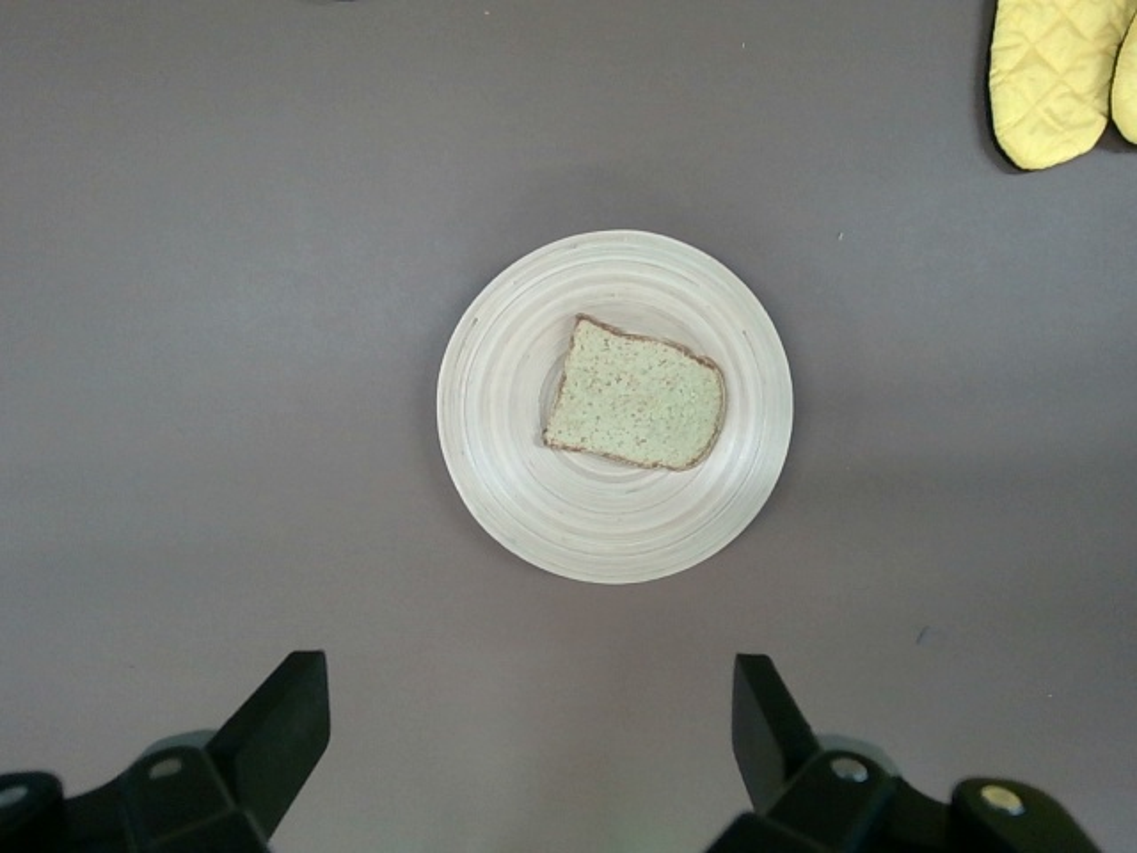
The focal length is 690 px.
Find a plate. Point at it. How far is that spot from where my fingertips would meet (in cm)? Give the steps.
Where the fingertips would meet: pixel (530, 694), depth ≈ 16.4 cm
Plate: pixel (587, 516), depth ≈ 61.5 cm
Ahead = object depth - fingertip depth = 61.5 - 16.4 = 45.1 cm
Right of the fingertips ≈ 2.2 cm
Down from the fingertips ≈ 1.1 cm
Total distance = sqrt(ahead^2 + right^2 + down^2) = sqrt(45.1^2 + 2.2^2 + 1.1^2) = 45.2 cm
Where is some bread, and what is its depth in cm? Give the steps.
Position in the image: (642, 400)
Edges: (562, 379), (721, 426)
Apparent size = sqrt((721 - 562)^2 + (426 - 379)^2) = 166 px
Real size ≈ 14.1 cm
Depth = focal length * real size / apparent size = 690 * 14.1 / 166 = 58.6 cm
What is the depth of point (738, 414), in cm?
58.9
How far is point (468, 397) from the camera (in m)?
0.595
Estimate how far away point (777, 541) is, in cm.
63.8
